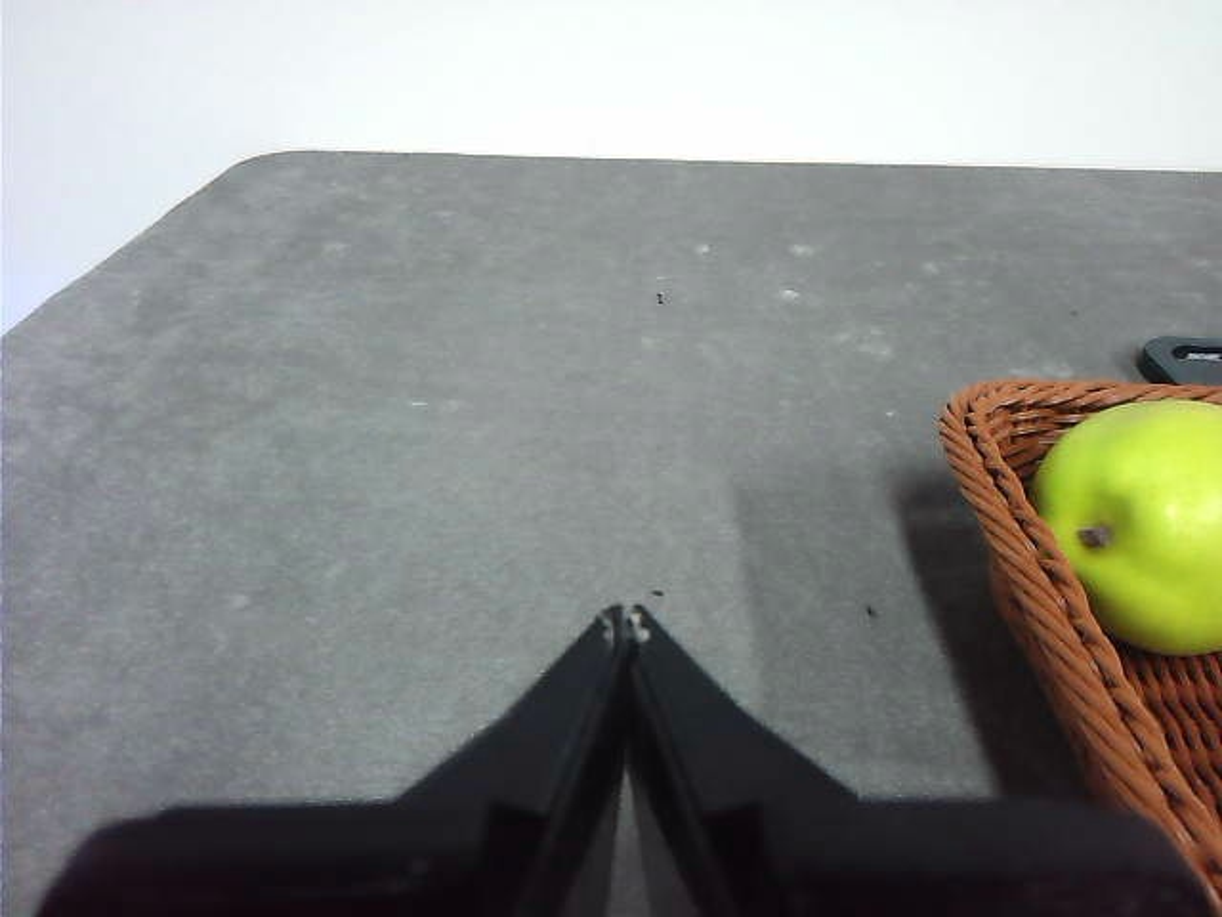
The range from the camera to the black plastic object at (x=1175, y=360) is 0.436 meters.
